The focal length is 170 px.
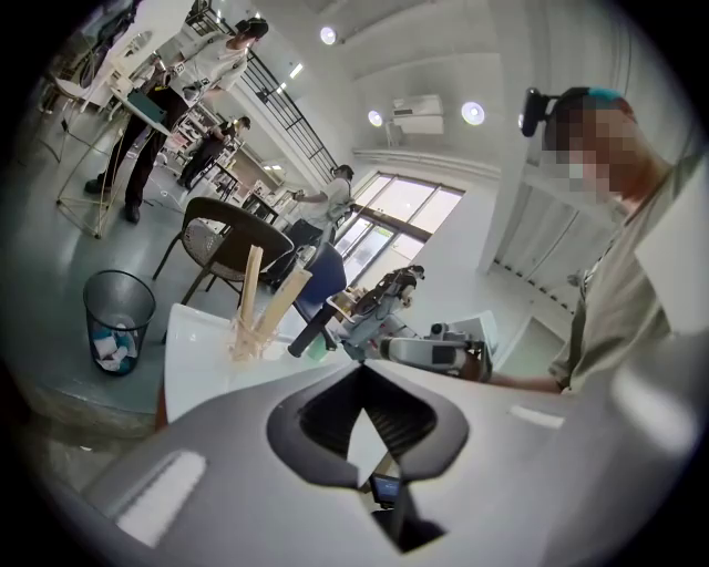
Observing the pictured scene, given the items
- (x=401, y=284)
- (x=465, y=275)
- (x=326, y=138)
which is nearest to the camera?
(x=401, y=284)

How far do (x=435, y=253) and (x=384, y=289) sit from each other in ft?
5.405

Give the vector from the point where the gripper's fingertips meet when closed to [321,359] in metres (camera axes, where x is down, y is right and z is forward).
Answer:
(0.191, -0.121, 0.383)

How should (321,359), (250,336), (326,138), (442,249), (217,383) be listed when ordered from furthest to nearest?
(326,138) → (442,249) → (321,359) → (250,336) → (217,383)

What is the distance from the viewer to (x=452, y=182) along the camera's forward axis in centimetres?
366.1

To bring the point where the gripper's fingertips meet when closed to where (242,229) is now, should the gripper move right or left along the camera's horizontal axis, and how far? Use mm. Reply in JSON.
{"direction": "left", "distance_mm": 429}

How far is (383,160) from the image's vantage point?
16.052ft

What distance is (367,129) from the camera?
4390 millimetres

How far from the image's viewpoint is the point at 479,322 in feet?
0.631

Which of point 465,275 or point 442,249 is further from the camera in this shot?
point 442,249

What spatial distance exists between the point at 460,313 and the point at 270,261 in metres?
2.797

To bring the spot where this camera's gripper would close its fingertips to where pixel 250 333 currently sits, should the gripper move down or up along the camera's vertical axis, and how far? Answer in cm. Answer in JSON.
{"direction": "down", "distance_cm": 4.0}

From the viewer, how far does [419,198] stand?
412.1 cm

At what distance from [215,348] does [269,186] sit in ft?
21.438

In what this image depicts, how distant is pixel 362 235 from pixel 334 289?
11.536 feet

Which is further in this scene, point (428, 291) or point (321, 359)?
point (428, 291)

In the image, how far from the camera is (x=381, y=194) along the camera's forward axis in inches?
190.44

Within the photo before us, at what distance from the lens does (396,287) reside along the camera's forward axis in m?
2.101

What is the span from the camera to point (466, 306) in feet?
8.119

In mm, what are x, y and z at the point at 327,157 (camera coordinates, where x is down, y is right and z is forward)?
(-4227, -1033, 4867)

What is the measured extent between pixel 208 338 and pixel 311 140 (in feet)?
20.199

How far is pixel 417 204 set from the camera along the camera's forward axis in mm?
4081

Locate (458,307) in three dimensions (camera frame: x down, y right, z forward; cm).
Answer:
(42.3, 167.3, 253.6)

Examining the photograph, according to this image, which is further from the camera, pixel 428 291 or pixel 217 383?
pixel 428 291

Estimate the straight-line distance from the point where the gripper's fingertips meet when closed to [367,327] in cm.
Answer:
245.6

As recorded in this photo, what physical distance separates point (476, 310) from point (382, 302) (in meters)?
1.617

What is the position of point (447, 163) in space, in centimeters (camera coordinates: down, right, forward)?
(-310.4, 232.3, 351.8)
